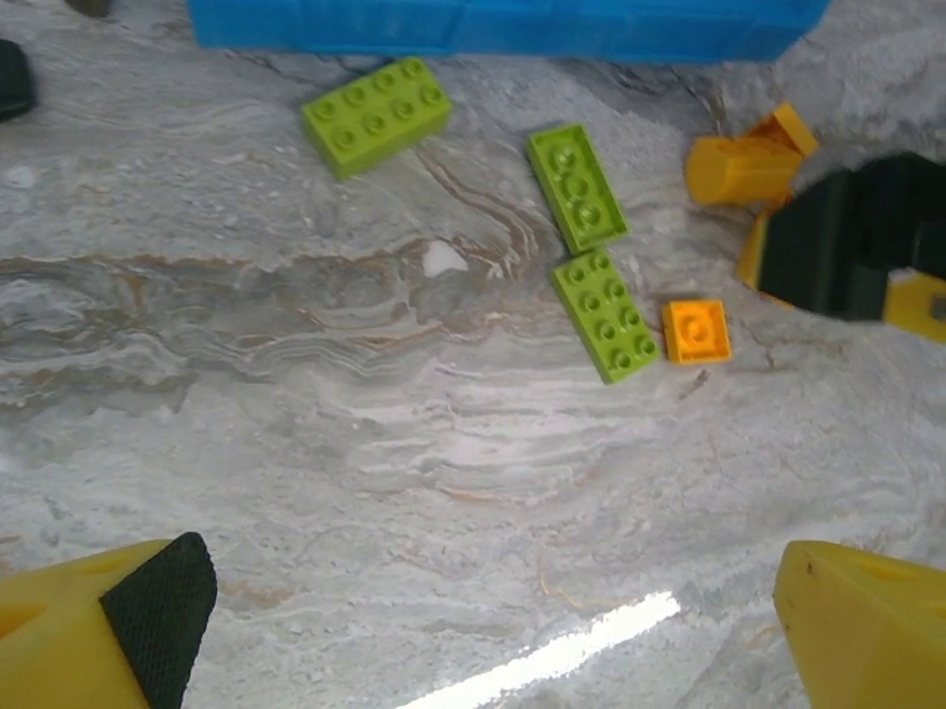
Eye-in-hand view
Which of the green studs-up brick at (376, 117) or the small orange brick at (695, 324) leaves more empty space between itself and the top of the image?
the small orange brick

If you scatter-plot the objects' pixel coordinates on matplotlib's default y-up axes without inverting them, which of the small orange brick at (695, 324) or the green studs-up brick at (376, 117) is plotted lower?
the green studs-up brick

If you're looking at the small orange brick at (695, 324) in the image and want to look at the green studs-up brick at (376, 117) next, which way do you shift your gaze, left or right?
left

If you swept your gaze across the photo from one side edge to the other, which edge, left or right, should you start from to reach the small orange brick at (695, 324) as early as possible?
right

